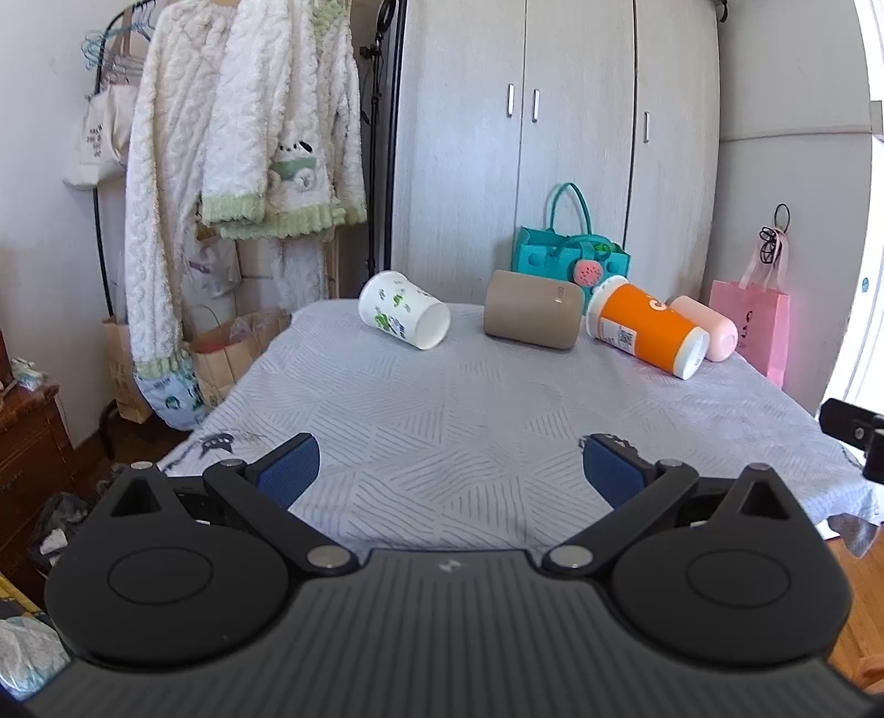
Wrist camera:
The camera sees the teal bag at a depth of 96 centimetres.
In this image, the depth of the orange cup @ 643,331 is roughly 42 centimetres.
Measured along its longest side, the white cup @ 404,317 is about 10 centimetres.
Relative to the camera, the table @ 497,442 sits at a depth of 29 centimetres.
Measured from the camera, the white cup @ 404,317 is 41 centimetres away.
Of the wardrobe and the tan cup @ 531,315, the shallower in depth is the tan cup.
